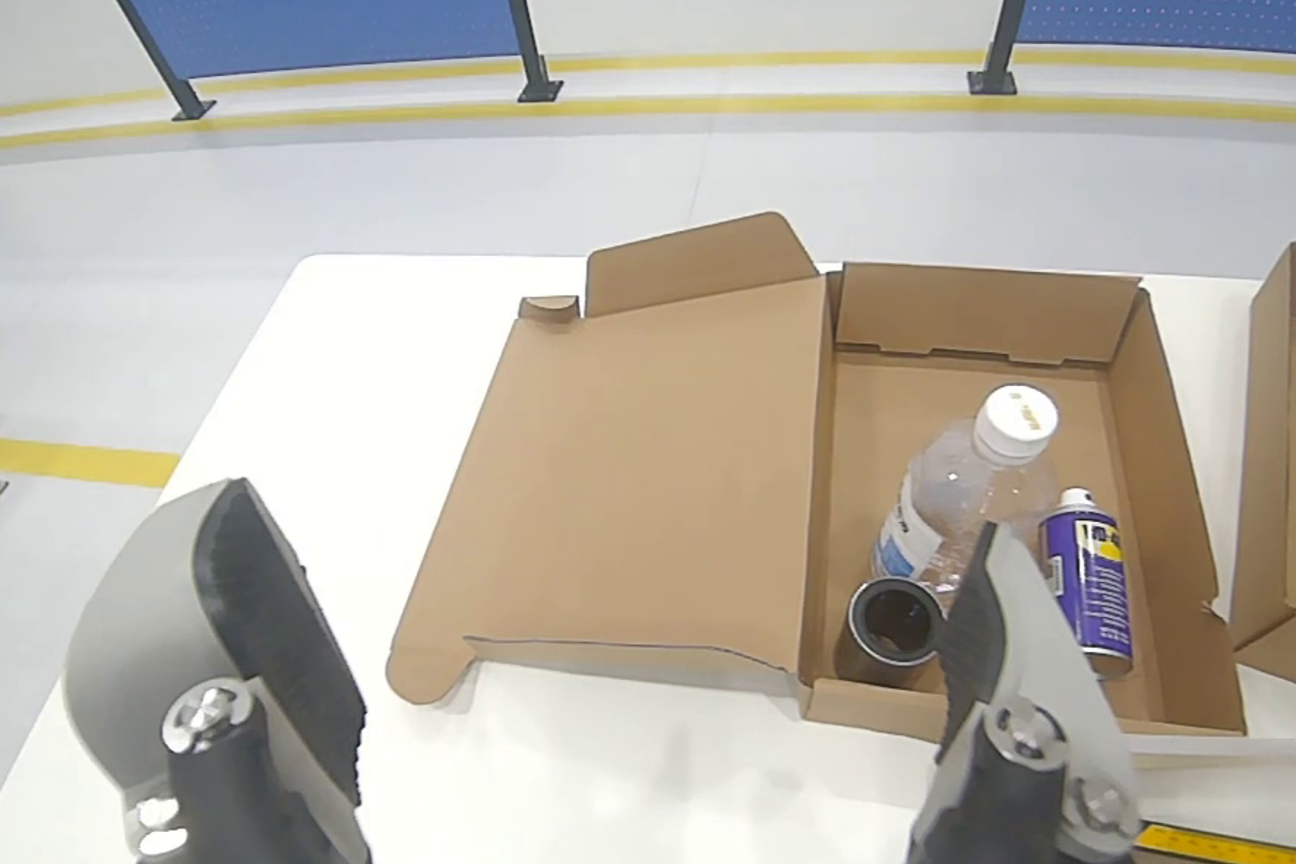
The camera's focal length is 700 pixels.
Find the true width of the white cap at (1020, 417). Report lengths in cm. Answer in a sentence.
My estimate is 2.9 centimetres.
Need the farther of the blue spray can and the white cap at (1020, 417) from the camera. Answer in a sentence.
The blue spray can is the more distant one.
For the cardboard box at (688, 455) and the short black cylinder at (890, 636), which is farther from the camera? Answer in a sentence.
The cardboard box is deeper.
